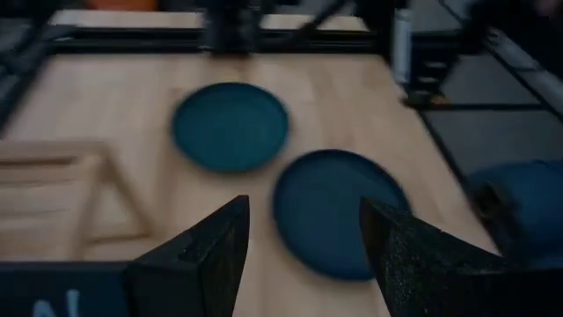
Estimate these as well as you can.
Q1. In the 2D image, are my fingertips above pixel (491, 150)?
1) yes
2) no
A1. 2

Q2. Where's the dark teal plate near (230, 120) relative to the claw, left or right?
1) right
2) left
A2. 2

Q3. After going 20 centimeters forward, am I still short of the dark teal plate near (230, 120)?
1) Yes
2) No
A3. 1

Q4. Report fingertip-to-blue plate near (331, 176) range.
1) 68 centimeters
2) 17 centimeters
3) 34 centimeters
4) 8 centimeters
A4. 3

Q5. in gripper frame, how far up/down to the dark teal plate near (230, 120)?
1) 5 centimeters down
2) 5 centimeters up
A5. 1

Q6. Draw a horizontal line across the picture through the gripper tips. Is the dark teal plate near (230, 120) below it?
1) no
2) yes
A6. 1

